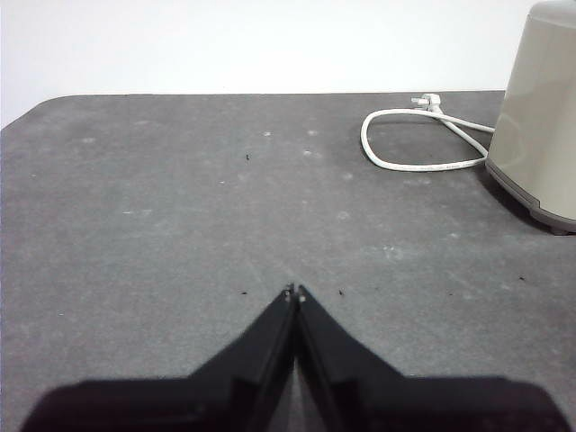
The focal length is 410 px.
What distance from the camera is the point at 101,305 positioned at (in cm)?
29.8

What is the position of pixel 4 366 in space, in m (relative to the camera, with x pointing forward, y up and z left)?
(0.253, -0.093, 0.179)

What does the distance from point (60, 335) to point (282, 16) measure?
0.611m

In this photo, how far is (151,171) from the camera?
47.9 cm

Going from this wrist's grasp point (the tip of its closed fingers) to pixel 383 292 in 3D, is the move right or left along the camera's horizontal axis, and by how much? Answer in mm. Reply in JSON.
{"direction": "right", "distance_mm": 68}

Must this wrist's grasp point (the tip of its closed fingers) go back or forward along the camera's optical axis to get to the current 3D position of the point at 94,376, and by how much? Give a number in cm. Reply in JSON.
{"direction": "forward", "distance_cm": 11.6}

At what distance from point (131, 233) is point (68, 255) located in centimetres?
5.3

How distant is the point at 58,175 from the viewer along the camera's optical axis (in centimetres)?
46.7

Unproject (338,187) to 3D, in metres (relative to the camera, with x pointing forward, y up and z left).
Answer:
(0.452, 0.032, -0.049)

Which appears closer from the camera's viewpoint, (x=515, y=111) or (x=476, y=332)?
(x=476, y=332)

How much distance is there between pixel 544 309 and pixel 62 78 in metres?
0.784

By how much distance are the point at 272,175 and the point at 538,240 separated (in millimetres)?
275

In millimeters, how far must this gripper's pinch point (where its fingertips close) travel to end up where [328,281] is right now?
192

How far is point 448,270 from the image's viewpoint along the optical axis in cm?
33.4

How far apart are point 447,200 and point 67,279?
1.188 feet

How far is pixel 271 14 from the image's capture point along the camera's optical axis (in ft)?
2.282

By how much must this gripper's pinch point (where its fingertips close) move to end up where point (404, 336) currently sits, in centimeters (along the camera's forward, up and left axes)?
(14.3, -5.4, -7.4)

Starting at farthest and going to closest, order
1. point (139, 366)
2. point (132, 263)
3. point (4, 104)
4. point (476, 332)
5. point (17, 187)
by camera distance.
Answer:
point (4, 104) → point (17, 187) → point (132, 263) → point (476, 332) → point (139, 366)

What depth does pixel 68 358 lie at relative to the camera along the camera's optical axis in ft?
0.850

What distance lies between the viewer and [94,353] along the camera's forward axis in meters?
0.262

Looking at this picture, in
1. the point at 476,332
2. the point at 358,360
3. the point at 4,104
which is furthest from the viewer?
the point at 4,104

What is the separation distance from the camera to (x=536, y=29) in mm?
360

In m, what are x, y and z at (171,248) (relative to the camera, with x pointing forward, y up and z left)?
(0.356, -0.028, 0.107)

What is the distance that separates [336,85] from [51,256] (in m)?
0.583

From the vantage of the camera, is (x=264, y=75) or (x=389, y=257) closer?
(x=389, y=257)

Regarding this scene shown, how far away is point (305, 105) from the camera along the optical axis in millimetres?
696

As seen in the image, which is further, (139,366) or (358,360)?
(139,366)
